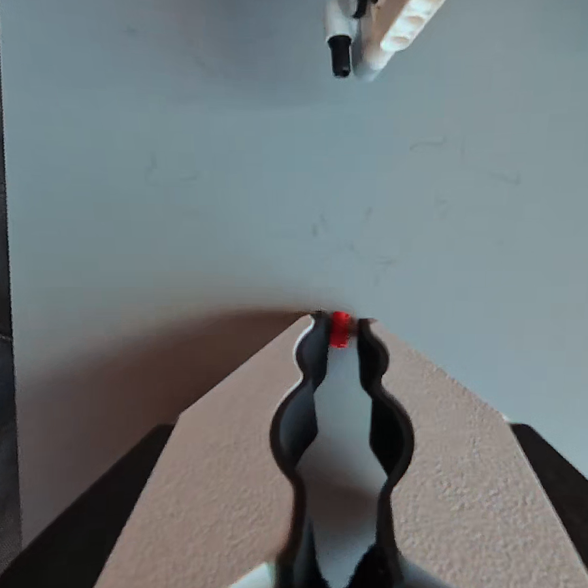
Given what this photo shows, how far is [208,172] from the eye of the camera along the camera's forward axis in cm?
17.2

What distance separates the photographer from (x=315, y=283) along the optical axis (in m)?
0.159

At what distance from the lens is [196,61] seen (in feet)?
0.603

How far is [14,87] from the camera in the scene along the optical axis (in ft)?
0.595

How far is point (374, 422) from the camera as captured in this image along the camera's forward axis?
0.340 feet

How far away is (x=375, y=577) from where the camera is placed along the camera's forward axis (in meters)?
0.130

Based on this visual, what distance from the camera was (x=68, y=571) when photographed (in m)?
0.068

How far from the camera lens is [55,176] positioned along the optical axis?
0.172m
